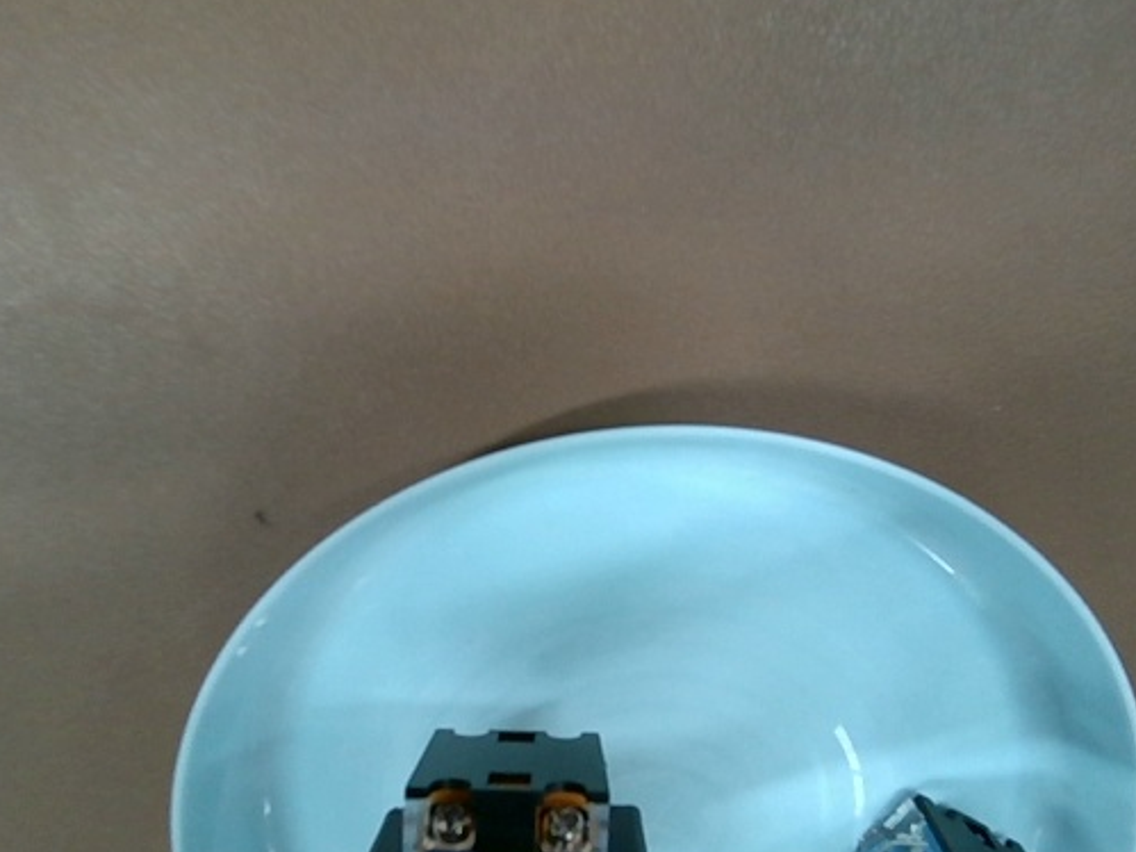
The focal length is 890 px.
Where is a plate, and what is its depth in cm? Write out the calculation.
Pixel: (797, 639)
Endpoints: (200, 695), (1131, 688)
Size in the image = √((1131 − 200)² + (695 − 688)²) = 931 px
Actual size ≈ 17.5 cm
Depth = focal length × actual size ÷ size in the image = 890 × 17.5 ÷ 931 = 16.7 cm
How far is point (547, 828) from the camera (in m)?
0.122
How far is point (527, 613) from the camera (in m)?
0.178
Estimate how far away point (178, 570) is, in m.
0.178
